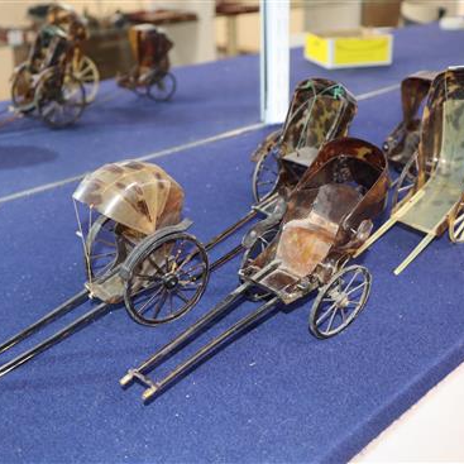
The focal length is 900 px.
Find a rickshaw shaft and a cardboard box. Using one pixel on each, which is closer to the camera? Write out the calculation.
Rickshaw shaft: at (211, 347), depth ≈ 56.1 cm
Cardboard box: at (349, 48), depth ≈ 126.0 cm
Compare the depths: 56.1 < 126.0
Closer to the camera: rickshaw shaft
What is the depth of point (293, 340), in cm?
61.0
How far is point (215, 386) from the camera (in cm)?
57.3
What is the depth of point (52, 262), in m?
0.71
